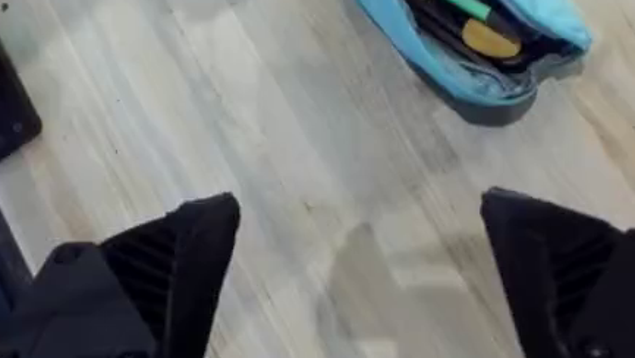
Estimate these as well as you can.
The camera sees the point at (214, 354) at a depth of 44 cm.
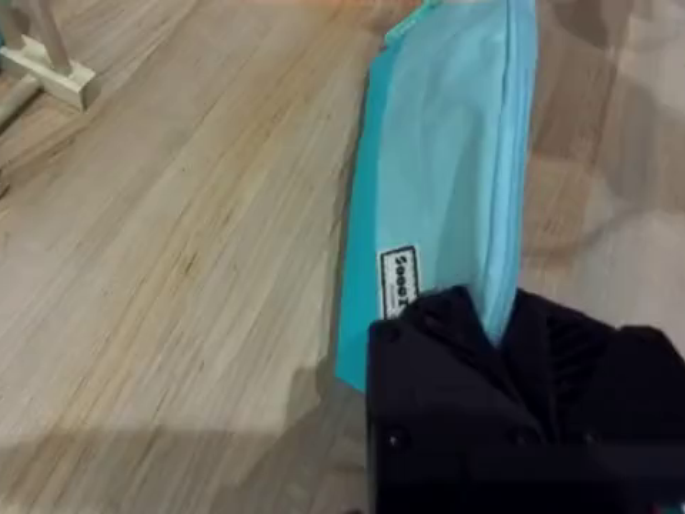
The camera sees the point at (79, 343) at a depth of 23 cm.
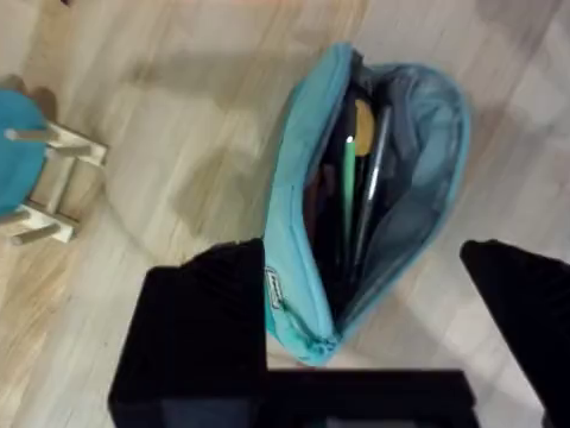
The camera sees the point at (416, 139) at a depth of 31 cm.
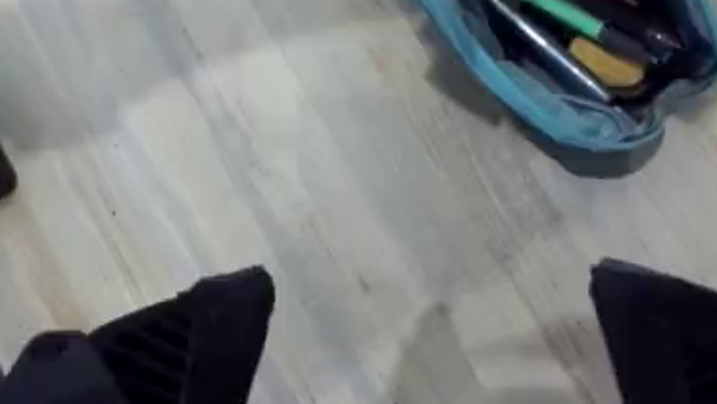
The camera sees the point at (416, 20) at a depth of 43 cm.
